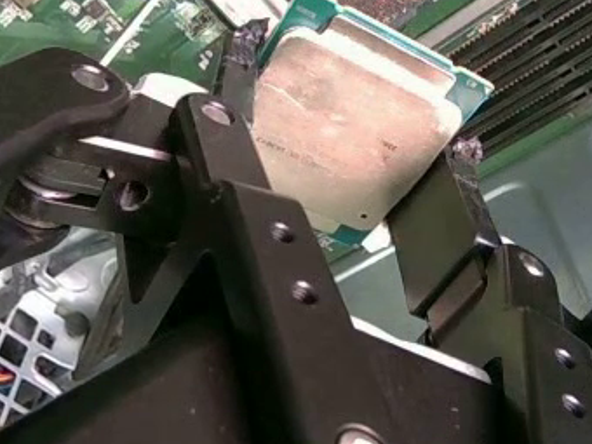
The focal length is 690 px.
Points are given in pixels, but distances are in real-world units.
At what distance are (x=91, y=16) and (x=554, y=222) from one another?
149mm

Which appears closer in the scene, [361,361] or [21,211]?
[361,361]

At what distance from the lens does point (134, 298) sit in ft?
0.384

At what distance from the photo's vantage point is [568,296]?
18.7 centimetres

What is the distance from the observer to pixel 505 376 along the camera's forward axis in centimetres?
9.6

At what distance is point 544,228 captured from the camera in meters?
0.206

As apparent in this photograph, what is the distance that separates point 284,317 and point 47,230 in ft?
0.171

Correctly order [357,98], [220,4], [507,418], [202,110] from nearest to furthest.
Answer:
[507,418]
[202,110]
[357,98]
[220,4]

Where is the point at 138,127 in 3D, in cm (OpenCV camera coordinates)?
(-2.7, -1.6, 11.5)

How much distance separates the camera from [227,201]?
9.3cm

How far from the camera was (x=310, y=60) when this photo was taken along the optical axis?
5.33 inches

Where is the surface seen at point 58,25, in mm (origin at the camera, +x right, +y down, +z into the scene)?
(-70, -58, 198)

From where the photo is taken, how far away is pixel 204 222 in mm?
97

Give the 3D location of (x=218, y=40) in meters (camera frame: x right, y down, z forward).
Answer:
(-0.023, -0.054, 0.200)

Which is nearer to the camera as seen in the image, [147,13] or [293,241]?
[293,241]

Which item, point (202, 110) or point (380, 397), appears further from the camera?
point (202, 110)

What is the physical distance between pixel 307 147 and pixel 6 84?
0.065 metres

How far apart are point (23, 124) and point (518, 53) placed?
0.506 feet

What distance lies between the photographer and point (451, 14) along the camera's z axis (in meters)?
0.193

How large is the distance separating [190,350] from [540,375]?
46mm

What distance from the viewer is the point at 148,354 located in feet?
0.248

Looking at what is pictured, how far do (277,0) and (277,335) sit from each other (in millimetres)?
133

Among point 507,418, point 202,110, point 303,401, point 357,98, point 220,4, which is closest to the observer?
point 303,401
